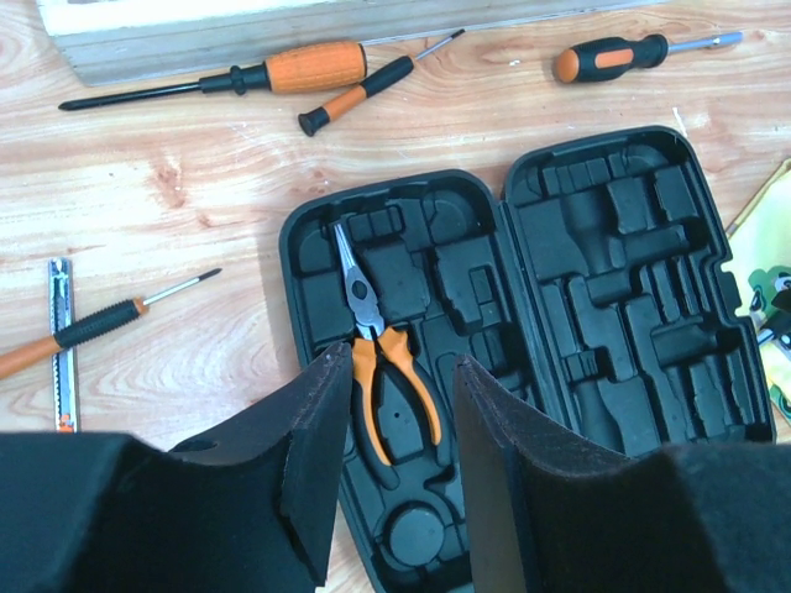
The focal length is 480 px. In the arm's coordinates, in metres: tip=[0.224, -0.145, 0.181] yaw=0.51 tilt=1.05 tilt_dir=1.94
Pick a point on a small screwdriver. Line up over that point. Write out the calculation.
Small screwdriver: pixel (600, 61)
Going straight down, the gripper lands at: (337, 368)
Gap right in the picture ≈ 0.178 m
Gap up in the picture ≈ 0.229 m
Picture right, in the arm's axes = (cos(yaw), sin(yaw)) = (cos(0.51), sin(0.51)) = (0.873, 0.488)
Picture up, in the arm's axes = (-sin(yaw), cos(yaw)) = (-0.488, 0.873)
Move = gap right · picture right + gap up · picture up = 0.178 · (0.873, 0.488) + 0.229 · (-0.488, 0.873) = (0.044, 0.287) m
Target = tip + move = (0.224, -0.145) + (0.044, 0.287) = (0.268, 0.142) m
Distance to move = √(0.044² + 0.287²) = 0.290 m
Lined up already (within 0.02 m)? 0.290 ≥ 0.02, so no
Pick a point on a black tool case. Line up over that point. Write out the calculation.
Black tool case: pixel (583, 287)
Going straight down, the gripper lands at: (337, 368)
Gap right in the picture ≈ 0.161 m
Gap up in the picture ≈ 0.059 m
Picture right, in the arm's axes = (cos(yaw), sin(yaw)) = (cos(0.51), sin(0.51)) = (0.873, 0.488)
Picture up, in the arm's axes = (-sin(yaw), cos(yaw)) = (-0.488, 0.873)
Move = gap right · picture right + gap up · picture up = 0.161 · (0.873, 0.488) + 0.059 · (-0.488, 0.873) = (0.112, 0.130) m
Target = tip + move = (0.224, -0.145) + (0.112, 0.130) = (0.336, -0.015) m
Distance to move = √(0.112² + 0.130²) = 0.172 m
Lined up already (within 0.02 m)? 0.172 ≥ 0.02, so no
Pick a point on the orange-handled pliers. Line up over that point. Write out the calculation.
Orange-handled pliers: pixel (363, 303)
Going straight down, the gripper lands at: (337, 368)
Gap right in the picture ≈ 0.012 m
Gap up in the picture ≈ 0.039 m
Picture right, in the arm's axes = (cos(yaw), sin(yaw)) = (cos(0.51), sin(0.51)) = (0.873, 0.488)
Picture up, in the arm's axes = (-sin(yaw), cos(yaw)) = (-0.488, 0.873)
Move = gap right · picture right + gap up · picture up = 0.012 · (0.873, 0.488) + 0.039 · (-0.488, 0.873) = (-0.009, 0.040) m
Target = tip + move = (0.224, -0.145) + (-0.009, 0.040) = (0.215, -0.105) m
Distance to move = √((-0.009)² + 0.040²) = 0.041 m
Lined up already (within 0.02 m)? 0.041 ≥ 0.02, so no
